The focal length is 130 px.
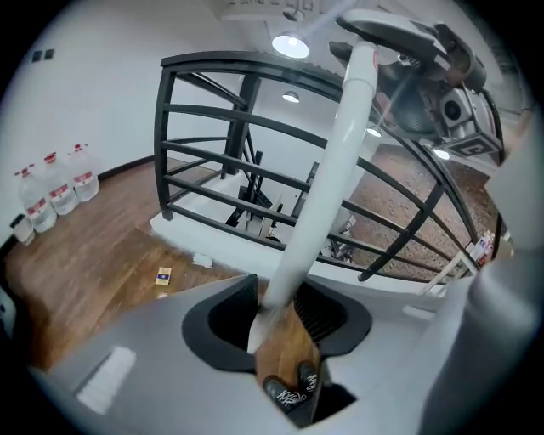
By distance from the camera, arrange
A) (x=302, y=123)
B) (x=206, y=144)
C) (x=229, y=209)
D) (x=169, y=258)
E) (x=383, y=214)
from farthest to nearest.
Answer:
(x=302, y=123) > (x=383, y=214) > (x=206, y=144) > (x=229, y=209) > (x=169, y=258)

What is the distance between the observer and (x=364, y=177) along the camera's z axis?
514.1 centimetres

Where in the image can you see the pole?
(327, 179)

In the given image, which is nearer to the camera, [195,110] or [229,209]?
[195,110]

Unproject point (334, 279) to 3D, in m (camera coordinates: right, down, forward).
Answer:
(0.409, 0.429, 0.743)

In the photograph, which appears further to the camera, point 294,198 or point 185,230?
point 294,198

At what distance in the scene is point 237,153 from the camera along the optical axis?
4.662 feet

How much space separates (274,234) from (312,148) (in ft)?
13.012

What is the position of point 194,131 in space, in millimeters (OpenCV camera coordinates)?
(-1518, -1616, 2013)

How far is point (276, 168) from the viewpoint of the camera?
5.540 metres

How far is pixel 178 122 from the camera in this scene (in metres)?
1.664

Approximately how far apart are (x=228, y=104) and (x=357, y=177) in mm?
5948

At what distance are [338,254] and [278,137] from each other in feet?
17.672

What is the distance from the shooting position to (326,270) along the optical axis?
0.784 metres

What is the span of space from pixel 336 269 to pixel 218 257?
2.578 ft

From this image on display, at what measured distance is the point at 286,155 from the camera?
204.74 inches

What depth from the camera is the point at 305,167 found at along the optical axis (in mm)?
5410

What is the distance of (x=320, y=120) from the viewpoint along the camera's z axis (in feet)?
13.892
